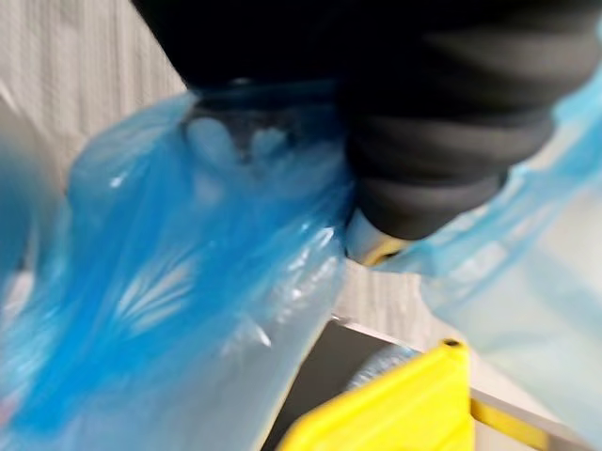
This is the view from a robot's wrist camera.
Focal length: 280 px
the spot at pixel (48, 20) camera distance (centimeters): 45
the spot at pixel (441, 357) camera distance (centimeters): 38
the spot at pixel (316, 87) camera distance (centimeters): 9
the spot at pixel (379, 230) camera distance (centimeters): 8
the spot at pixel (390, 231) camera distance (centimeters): 7
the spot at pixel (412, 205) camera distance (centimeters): 6
